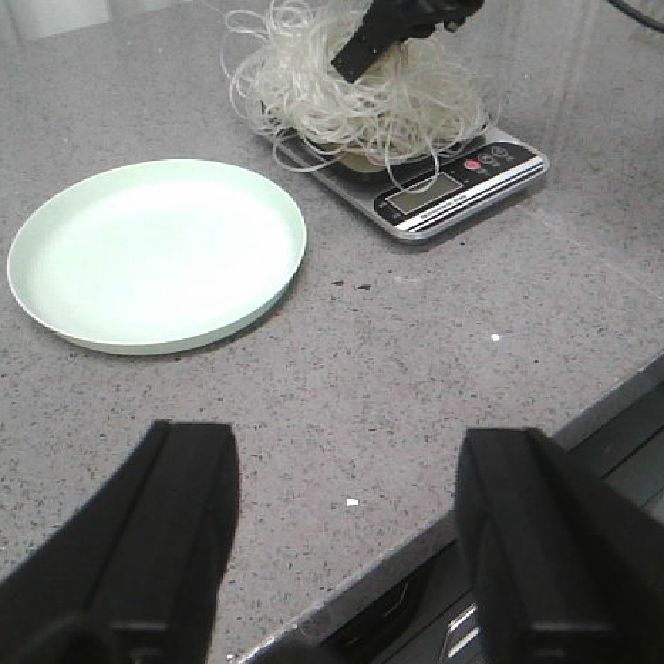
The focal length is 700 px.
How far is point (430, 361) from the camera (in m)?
0.396
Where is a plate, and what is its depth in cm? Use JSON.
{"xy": [154, 255], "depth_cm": 45.6}
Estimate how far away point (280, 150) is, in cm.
55.5
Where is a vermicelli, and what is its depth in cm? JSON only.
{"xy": [351, 93], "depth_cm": 45.2}
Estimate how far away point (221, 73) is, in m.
0.658
